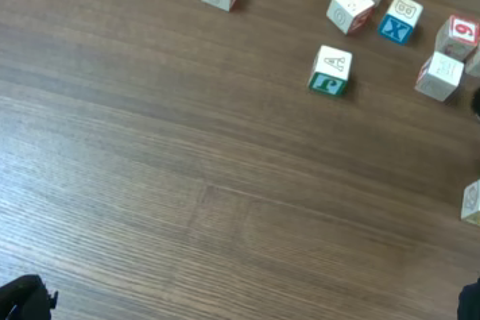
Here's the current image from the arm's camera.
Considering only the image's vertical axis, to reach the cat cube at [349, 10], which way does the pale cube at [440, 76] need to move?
up
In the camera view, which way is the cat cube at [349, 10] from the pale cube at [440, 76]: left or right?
left
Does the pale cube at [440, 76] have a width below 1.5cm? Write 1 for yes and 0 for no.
0
